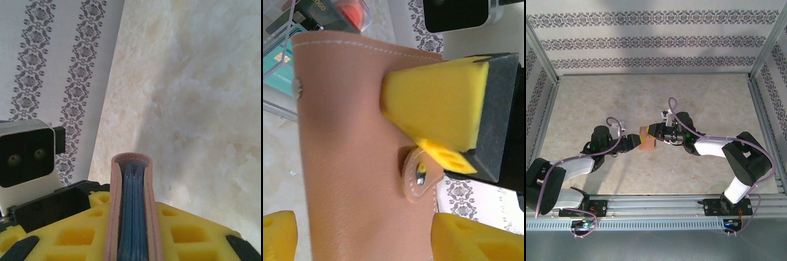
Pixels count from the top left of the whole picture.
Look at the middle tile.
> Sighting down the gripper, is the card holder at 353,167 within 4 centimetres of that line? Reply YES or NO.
YES
